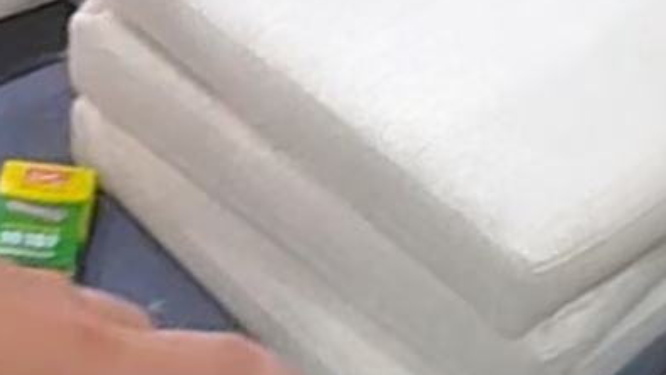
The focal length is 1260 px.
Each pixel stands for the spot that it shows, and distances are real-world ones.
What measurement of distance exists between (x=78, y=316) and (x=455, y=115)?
492mm

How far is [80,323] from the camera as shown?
350 mm

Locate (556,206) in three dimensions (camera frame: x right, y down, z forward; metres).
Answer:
(0.138, 0.012, 0.777)

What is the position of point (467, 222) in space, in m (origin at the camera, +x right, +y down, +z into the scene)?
(0.083, 0.021, 0.780)

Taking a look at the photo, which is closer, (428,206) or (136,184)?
(428,206)

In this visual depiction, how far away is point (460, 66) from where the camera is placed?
32.88 inches

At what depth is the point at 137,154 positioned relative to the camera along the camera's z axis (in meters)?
1.01

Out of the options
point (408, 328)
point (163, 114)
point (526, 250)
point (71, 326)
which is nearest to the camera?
point (71, 326)

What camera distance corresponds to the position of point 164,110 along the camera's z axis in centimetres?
97.3

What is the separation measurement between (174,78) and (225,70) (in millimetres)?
62

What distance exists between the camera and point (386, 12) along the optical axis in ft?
2.84

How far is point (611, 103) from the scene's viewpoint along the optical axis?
84.6 centimetres

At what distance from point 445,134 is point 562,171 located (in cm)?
7.7

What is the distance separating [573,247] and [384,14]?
21.4 centimetres

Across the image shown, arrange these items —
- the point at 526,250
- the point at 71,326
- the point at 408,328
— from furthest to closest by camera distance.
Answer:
1. the point at 408,328
2. the point at 526,250
3. the point at 71,326

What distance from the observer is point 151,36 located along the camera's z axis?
0.94 metres

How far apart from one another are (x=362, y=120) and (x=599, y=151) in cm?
15.3

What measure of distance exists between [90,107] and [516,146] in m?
0.40

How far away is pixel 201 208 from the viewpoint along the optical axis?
0.98 m

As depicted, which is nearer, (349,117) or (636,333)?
(349,117)

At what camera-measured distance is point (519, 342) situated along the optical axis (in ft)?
2.65

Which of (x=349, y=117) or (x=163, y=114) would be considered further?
(x=163, y=114)

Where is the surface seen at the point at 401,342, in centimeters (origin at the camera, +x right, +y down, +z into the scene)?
(4.7, 10.6, 87.1)
